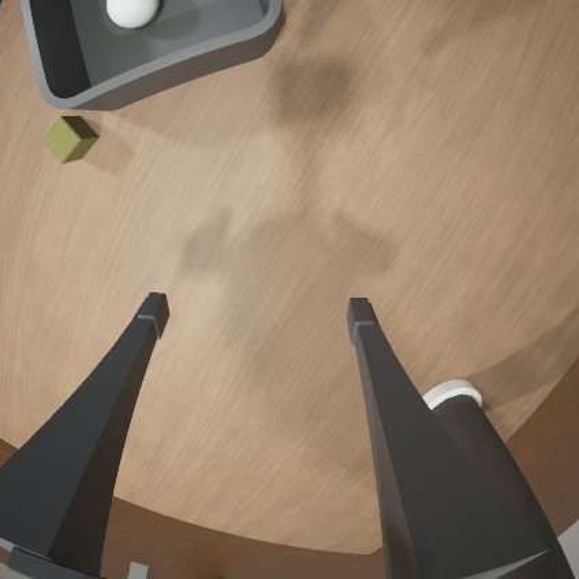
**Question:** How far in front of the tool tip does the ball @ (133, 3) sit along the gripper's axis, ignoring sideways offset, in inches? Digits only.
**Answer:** 6.7

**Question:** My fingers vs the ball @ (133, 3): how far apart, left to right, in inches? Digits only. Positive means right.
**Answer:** -4.0

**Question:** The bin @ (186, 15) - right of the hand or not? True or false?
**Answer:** False

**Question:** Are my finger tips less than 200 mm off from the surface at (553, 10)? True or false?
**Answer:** False

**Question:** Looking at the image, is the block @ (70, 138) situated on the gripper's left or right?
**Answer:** left

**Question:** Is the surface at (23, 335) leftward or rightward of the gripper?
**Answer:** left

